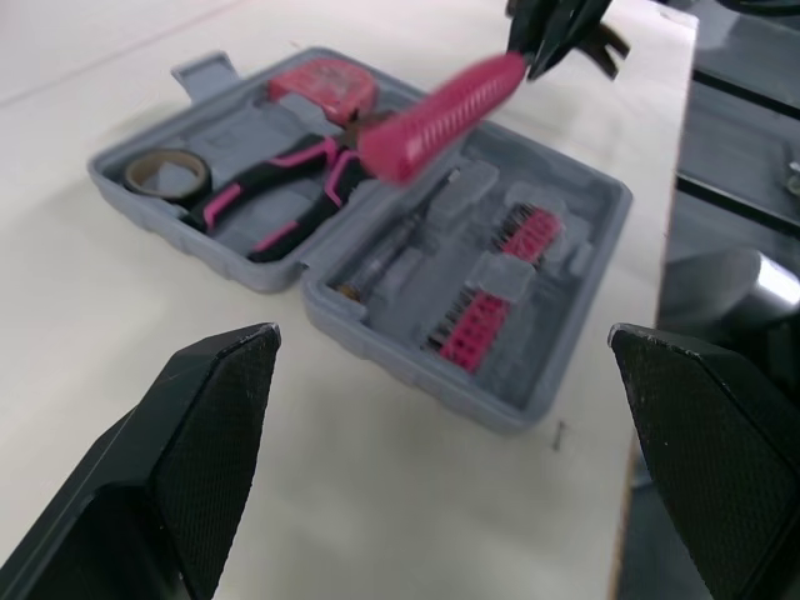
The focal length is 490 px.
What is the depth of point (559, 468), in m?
0.202
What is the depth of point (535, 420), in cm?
19.3
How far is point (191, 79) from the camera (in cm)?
28.7
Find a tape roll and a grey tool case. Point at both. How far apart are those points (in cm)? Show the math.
Tape roll: at (148, 165), depth ≈ 25.8 cm
Grey tool case: at (231, 128), depth ≈ 29.3 cm
Offset across the image ≈ 4.5 cm
Depth offset = 29.3 - 25.8 = 3.5 cm
Distance = √(offset across the image² + depth offset²) = √(4.5² + 3.5²) = 5.7 cm
